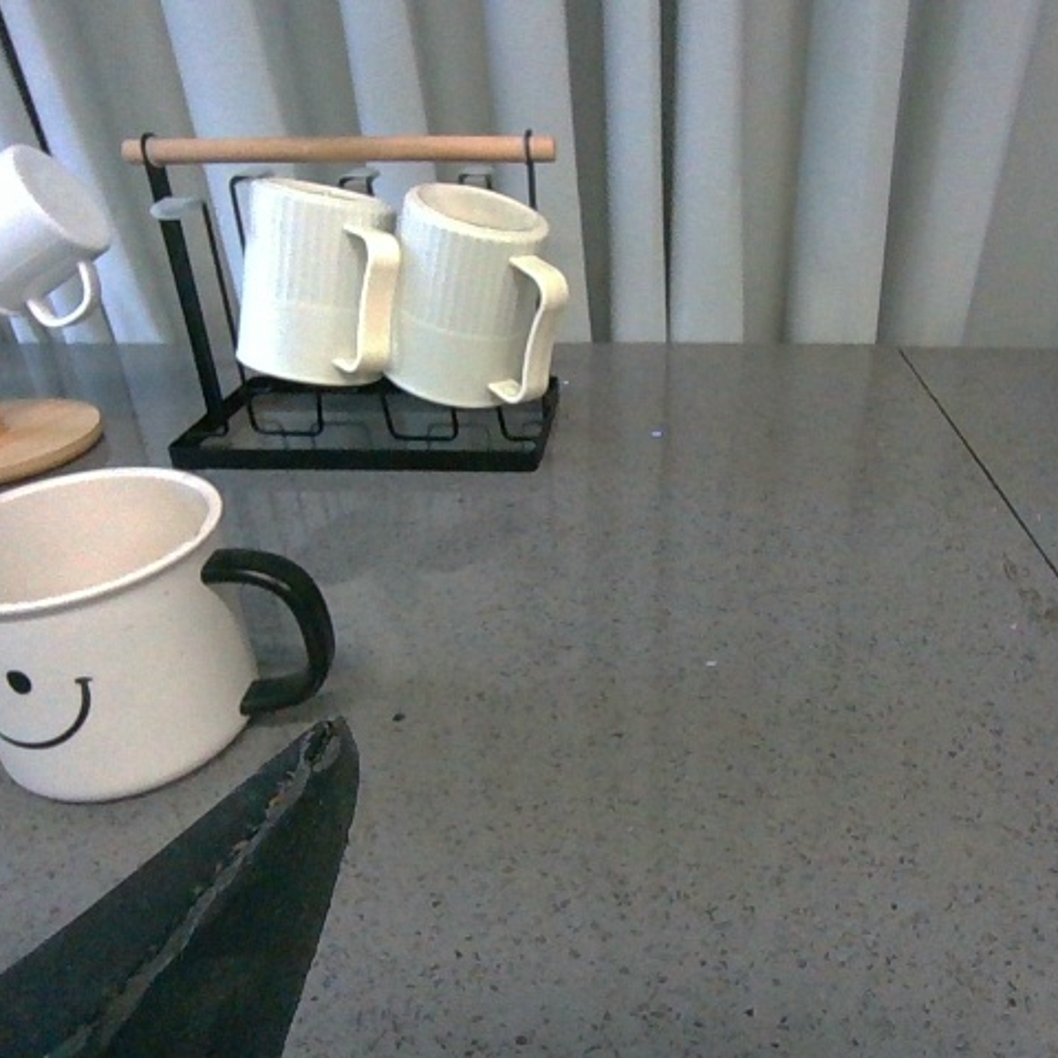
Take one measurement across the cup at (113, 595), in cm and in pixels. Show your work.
Actual size: about 11.3 cm
Endpoints: (48, 481), (208, 760)
Size in the image = sqrt((208 - 48)^2 + (760 - 481)^2) = 322 px
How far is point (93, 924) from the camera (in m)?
0.067
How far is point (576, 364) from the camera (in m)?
0.652
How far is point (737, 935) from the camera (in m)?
0.246
